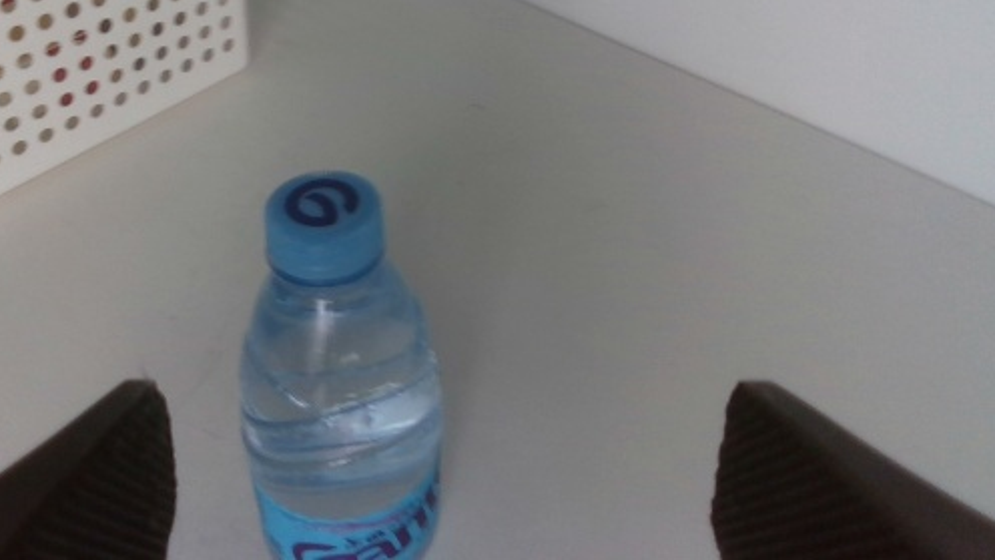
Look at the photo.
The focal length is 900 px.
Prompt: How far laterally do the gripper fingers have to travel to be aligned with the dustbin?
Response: 20.3 cm left.

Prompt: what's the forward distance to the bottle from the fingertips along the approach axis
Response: ~11.6 cm.

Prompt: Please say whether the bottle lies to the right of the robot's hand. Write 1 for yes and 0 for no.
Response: 0

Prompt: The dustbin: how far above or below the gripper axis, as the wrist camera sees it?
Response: 0.2 cm up.

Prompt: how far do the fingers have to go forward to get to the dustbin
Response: ~34.7 cm.

